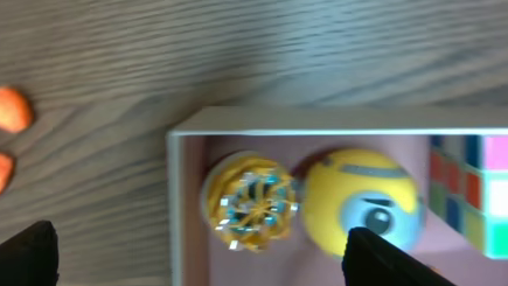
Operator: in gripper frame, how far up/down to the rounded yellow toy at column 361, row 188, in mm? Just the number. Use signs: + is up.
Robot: -40
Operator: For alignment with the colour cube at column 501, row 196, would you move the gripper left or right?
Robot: right
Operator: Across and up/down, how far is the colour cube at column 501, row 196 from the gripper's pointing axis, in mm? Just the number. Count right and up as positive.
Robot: (128, -33)
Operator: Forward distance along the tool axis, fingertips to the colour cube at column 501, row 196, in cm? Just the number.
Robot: 5.7
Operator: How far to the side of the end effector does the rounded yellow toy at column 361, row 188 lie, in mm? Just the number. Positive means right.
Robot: 75
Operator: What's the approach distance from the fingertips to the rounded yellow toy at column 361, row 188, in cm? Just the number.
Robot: 7.1
